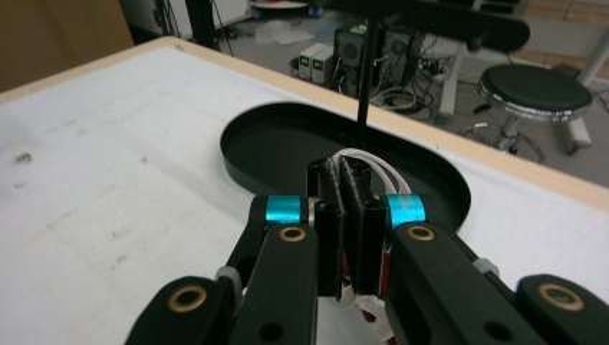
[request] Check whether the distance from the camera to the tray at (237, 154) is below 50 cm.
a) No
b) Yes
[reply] b
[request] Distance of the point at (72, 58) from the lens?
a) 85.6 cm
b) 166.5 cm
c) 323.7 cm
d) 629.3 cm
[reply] b
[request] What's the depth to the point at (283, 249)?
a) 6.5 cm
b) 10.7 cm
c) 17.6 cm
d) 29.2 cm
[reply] a
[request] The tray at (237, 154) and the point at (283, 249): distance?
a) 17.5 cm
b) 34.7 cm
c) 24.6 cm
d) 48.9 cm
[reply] b
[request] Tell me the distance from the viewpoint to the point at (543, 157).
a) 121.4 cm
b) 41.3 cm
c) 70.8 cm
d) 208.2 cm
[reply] a
